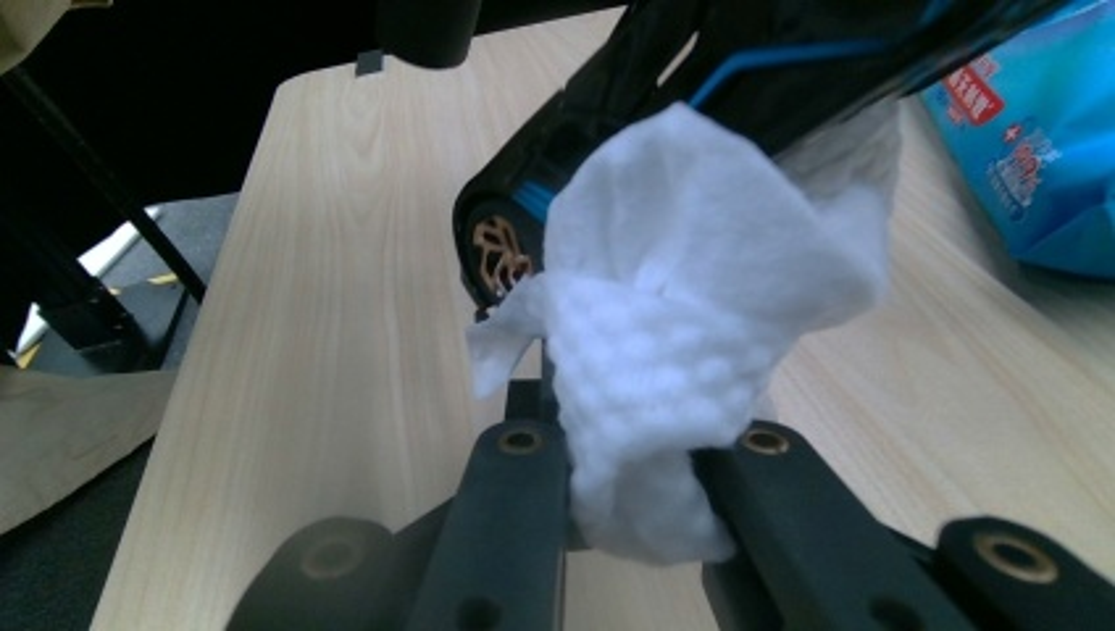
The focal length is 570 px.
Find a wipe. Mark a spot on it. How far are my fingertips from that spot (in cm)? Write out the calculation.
Where the fingertips would meet: at (601, 347), depth ≈ 11.2 cm
Wipe: at (719, 248), depth ≈ 6.7 cm
Ahead = object depth - fingertip depth = 6.7 - 11.2 = -4.5 cm
Right of the fingertips ≈ 1.0 cm
Down from the fingertips ≈ -1.4 cm
Total distance = sqrt(ahead^2 + right^2 + down^2) = sqrt((-4.5)^2 + 1.0^2 + (-1.4)^2) = 4.8 cm
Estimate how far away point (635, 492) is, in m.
0.071
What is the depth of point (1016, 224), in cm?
19.3
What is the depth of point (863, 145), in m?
0.068
